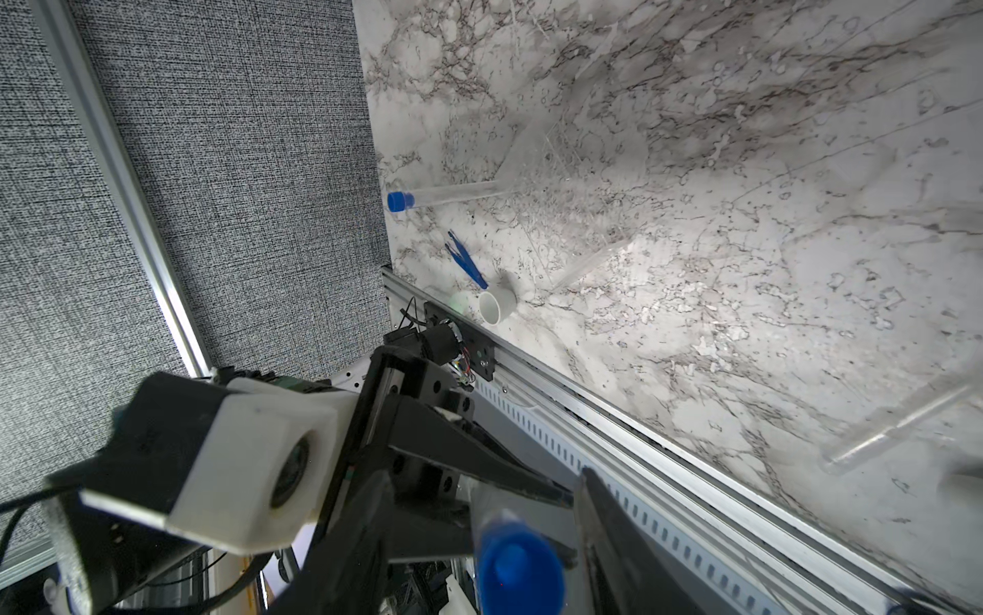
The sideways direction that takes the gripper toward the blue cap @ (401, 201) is left.
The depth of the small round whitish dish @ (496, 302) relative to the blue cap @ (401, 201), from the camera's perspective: farther.
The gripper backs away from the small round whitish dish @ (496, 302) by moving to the left.
